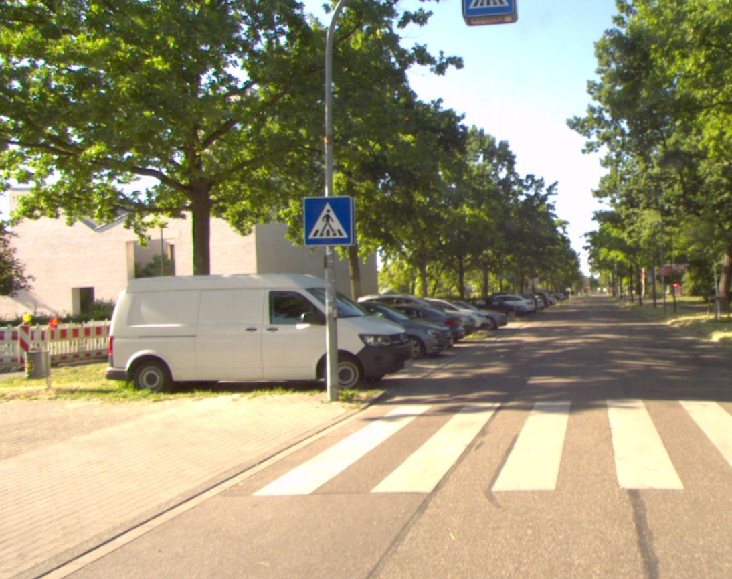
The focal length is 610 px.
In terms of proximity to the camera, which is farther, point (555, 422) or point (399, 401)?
point (399, 401)

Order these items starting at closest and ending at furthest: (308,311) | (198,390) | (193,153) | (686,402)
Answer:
(686,402) → (308,311) → (198,390) → (193,153)

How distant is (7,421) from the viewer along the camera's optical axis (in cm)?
1091

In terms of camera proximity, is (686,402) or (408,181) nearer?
(686,402)

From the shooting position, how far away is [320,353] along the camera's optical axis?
10.9 metres

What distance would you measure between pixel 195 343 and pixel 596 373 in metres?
7.26

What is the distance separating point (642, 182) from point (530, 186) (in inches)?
1309

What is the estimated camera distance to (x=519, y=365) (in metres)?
14.0

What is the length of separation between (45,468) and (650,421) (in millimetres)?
6862

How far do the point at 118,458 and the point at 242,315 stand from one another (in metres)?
3.93

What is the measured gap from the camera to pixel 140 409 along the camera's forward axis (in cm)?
1112

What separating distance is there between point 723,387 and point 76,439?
9548 mm

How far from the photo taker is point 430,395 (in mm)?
10696

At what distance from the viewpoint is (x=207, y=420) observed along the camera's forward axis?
9.68m

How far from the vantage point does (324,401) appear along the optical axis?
33.8 ft

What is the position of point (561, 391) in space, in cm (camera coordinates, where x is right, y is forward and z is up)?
(332, 980, -172)

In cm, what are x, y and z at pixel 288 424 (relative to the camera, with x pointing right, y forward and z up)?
(-93, 918, -189)

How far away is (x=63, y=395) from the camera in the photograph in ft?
43.1

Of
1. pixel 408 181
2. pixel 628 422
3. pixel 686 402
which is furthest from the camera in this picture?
pixel 408 181

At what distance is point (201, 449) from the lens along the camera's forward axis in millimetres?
8052

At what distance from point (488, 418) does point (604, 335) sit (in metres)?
14.3

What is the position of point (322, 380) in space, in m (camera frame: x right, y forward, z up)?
(-0.59, 11.15, -1.57)

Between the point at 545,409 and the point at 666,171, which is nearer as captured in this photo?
the point at 545,409
